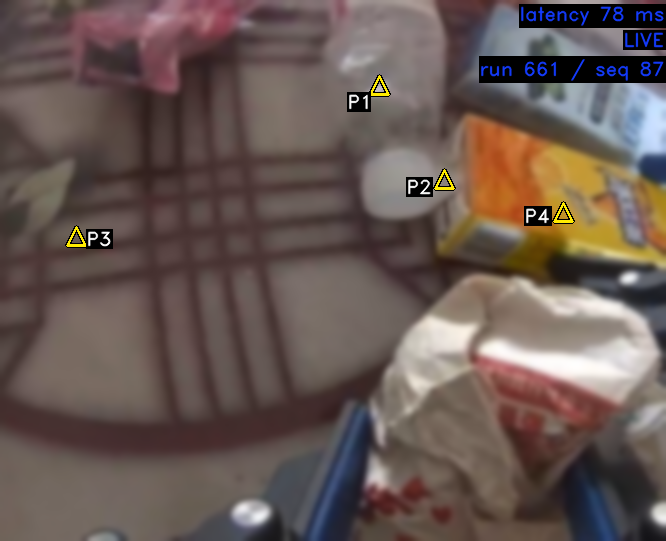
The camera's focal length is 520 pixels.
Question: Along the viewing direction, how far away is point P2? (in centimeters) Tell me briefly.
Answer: Relative to the camera, point P2 sits at a depth of 21.0 centimetres.

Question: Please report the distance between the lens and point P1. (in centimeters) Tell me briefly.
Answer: From the viewpoint of this photo, point P1 is 20.8 centimetres away.

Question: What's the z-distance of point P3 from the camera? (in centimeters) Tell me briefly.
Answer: Relative to the camera, point P3 sits at a depth of 19.0 centimetres.

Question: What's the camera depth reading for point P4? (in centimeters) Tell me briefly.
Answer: Point P4 is at a depth of 20.6 centimetres.

